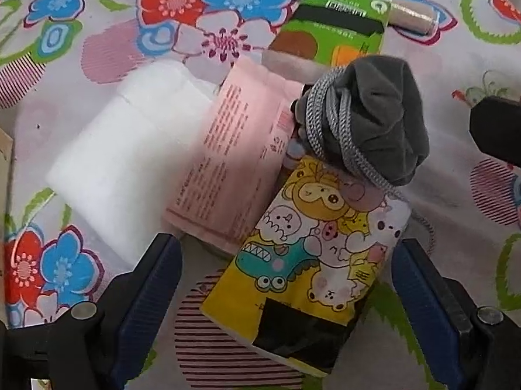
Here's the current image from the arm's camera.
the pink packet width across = 3.7 cm
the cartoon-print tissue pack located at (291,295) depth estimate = 11.6 cm
